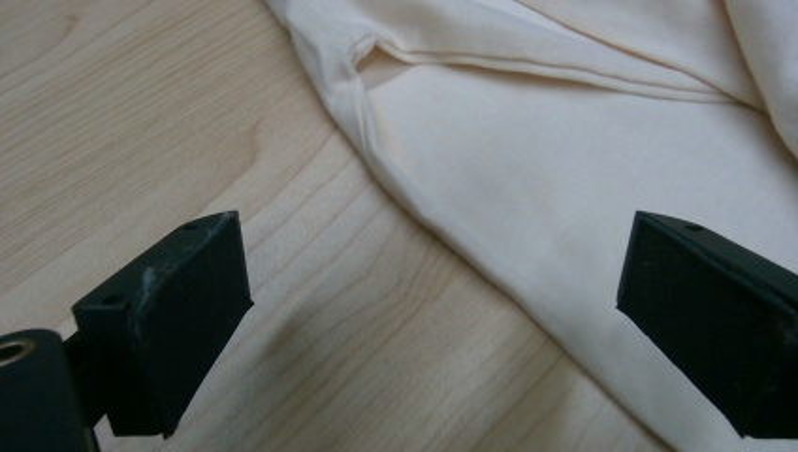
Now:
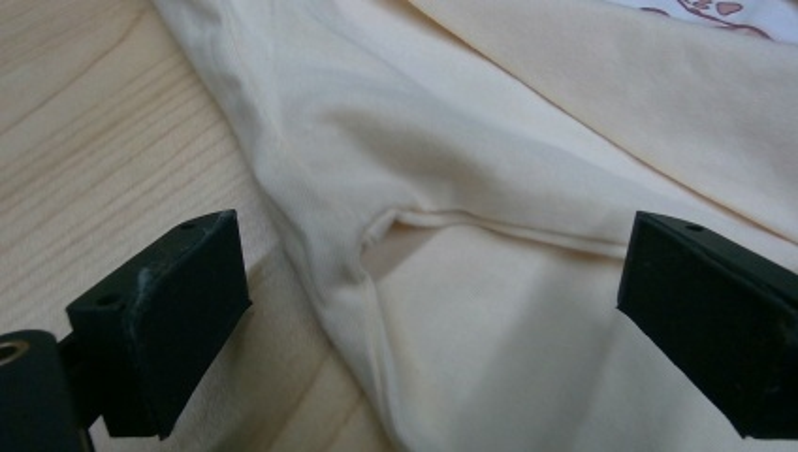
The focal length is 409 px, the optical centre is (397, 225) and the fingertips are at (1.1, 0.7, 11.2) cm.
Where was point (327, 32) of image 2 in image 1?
out of view
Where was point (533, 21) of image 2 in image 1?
out of view
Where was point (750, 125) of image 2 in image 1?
out of view
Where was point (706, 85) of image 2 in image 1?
out of view
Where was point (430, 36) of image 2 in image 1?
out of view
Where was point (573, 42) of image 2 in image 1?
out of view
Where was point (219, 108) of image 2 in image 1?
out of view
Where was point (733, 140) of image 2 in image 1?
[632, 3]
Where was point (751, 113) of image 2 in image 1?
out of view
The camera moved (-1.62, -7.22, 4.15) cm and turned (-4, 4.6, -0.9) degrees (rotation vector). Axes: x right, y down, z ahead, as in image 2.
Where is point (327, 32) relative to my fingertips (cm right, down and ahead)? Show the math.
In image 1: out of view, so can't triangulate
Estimated depth ≈ 10.7 cm
Right of the camera = (x − centre x) × depth / focal length = (327 − 397) × 10.7 / 409 = -1.8 cm
Down from the camera = (y − centre y) × depth / focal length = (32 − 225) × 10.7 / 409 = -5.0 cm
Offset = (right, down, depth) − fingertips = (-1.8, -5.0, 10.7) − (1.1, 0.7, 11.2) = (-2.9, -5.7, -0.5) cm
Would closing now pinch that exact spot? no
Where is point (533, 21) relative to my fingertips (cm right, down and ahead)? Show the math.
In image 1: out of view, so can't triangulate
Estimated depth ≈ 13.0 cm
Right of the camera = (x − centre x) × depth / focal length = (533 − 397) × 13.0 / 409 = 4.3 cm
Down from the camera = (y − centre y) × depth / focal length = (21 − 225) × 13.0 / 409 = -6.5 cm
Offset = (right, down, depth) − fingertips = (4.3, -6.5, 13.0) − (1.1, 0.7, 11.2) = (3.2, -7.2, 1.8) cm
Would closing now pinch that exact spot? no
